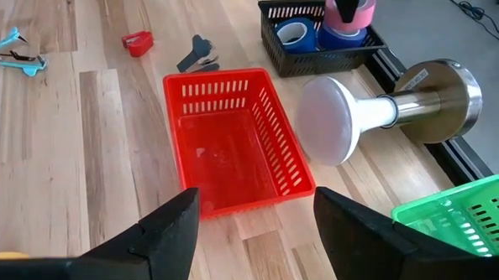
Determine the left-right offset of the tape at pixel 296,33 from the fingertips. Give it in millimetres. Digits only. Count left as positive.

-75

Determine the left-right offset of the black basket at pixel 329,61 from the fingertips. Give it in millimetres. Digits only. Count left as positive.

-118

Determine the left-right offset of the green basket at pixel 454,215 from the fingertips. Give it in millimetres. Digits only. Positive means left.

-236

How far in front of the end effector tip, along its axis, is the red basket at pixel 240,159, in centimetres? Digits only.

18.6

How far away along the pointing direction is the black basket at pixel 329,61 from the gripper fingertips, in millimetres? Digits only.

297

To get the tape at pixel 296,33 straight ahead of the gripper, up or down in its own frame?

up

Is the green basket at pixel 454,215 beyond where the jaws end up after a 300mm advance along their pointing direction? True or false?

False

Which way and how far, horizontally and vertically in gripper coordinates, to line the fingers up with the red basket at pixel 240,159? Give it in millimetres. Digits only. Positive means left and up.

6, -61

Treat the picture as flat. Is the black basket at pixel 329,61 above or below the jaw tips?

Above

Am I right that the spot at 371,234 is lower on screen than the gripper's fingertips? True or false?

True

